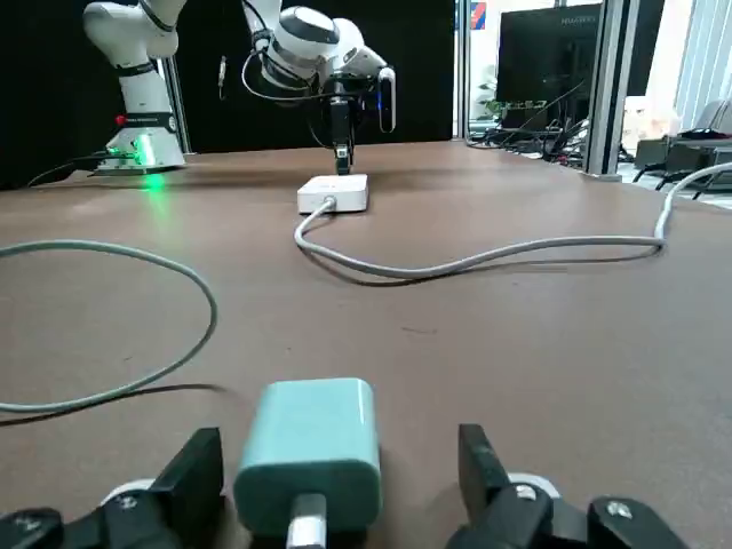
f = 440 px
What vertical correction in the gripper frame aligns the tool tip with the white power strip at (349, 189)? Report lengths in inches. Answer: up by 4.6 inches
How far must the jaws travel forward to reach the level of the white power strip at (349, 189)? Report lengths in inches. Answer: 16.4 inches
